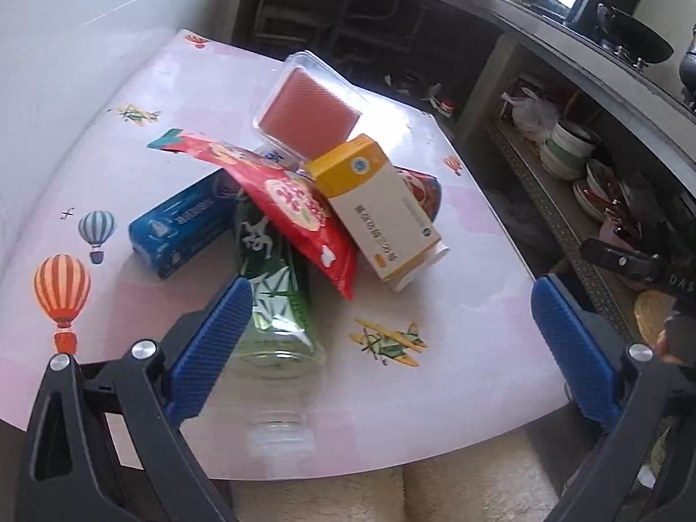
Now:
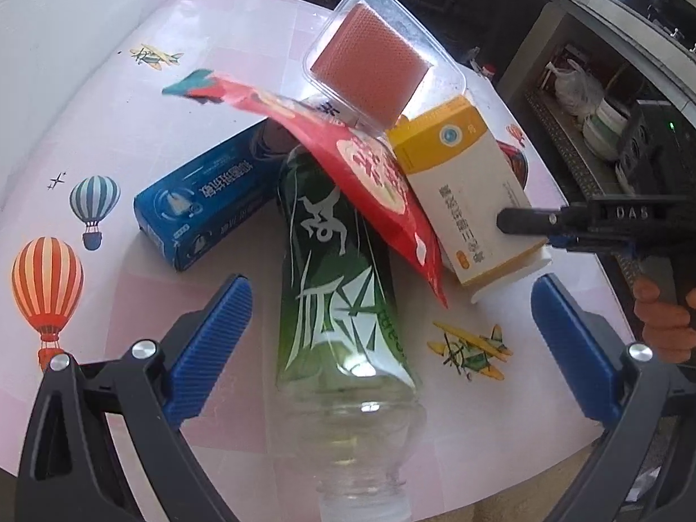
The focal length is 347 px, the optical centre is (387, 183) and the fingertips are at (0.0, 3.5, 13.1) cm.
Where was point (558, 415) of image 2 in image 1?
[473, 401]
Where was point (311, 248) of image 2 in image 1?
[249, 255]
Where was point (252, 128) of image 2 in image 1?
[214, 174]
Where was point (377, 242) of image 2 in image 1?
[295, 250]
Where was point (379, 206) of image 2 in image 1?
[293, 225]
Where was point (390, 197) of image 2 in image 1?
[305, 219]
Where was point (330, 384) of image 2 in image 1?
[252, 339]
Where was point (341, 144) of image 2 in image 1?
[269, 183]
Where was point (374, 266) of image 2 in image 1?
[291, 267]
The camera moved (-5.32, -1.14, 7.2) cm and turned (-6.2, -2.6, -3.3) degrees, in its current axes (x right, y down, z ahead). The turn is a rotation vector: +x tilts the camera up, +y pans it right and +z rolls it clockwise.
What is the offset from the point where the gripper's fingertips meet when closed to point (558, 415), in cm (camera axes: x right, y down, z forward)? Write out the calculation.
Match in image 1: (473, 401)
Lens distortion: too large to triangulate
Estimated depth ≈ 19.9 cm
Right of the camera ≈ 13.2 cm
Down from the camera ≈ 17.9 cm
From the fingertips = (right, down, depth) - fingertips = (13.2, 17.9, 19.9) - (0.0, 3.5, 13.1) = (13.2, 14.4, 6.8) cm
Is that point where the fingertips would close? no
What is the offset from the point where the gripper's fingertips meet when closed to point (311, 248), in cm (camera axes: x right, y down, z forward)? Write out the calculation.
Match in image 1: (249, 255)
Lens distortion: too large to triangulate
Estimated depth ≈ 16.3 cm
Right of the camera = (x - centre x) * depth / focal length = (311 - 387) * 16.3 / 347 = -3.6 cm
Down from the camera = (y - centre y) * depth / focal length = (248 - 183) * 16.3 / 347 = 3.1 cm
From the fingertips = (right, down, depth) - fingertips = (-3.6, 3.1, 16.3) - (0.0, 3.5, 13.1) = (-3.6, -0.4, 3.2) cm
Is that point where the fingertips would close? no
